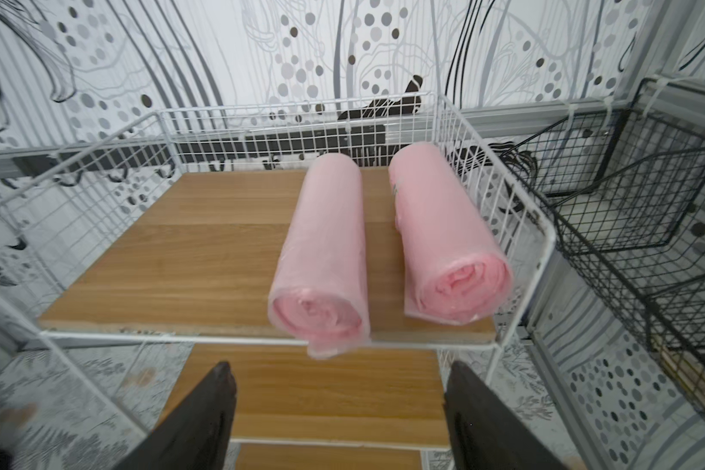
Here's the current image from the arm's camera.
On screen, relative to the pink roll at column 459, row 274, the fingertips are lower.
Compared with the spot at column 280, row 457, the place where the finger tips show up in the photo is higher.
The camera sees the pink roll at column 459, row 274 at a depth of 6.0 inches.
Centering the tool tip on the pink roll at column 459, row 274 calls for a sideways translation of 2.4 inches right.
